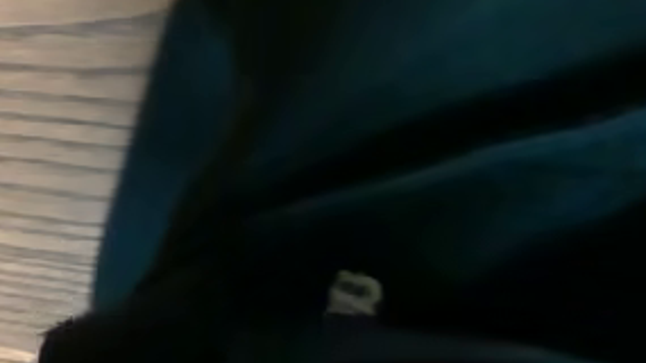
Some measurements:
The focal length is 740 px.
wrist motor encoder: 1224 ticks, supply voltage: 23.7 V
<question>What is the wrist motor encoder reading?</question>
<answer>1224 ticks</answer>
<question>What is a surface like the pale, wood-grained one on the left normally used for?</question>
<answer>It is normally used as a tabletop or floor that things rest on.</answer>
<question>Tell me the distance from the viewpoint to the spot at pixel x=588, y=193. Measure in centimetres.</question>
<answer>Looks like 18.0 centimeters.</answer>
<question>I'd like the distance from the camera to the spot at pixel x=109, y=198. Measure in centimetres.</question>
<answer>The spot at pixel x=109, y=198 sits about 19.7 centimeters away.</answer>
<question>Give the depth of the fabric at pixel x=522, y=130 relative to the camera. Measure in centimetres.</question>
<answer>The depth is 17.4 centimeters.</answer>
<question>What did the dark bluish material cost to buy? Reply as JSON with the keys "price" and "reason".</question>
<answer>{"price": null, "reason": "The photo can't show what the material cost."}</answer>
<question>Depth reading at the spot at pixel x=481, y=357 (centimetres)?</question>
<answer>19.4 centimeters or so.</answer>
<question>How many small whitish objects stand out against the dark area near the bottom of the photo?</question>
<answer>There is one small whitish object.</answer>
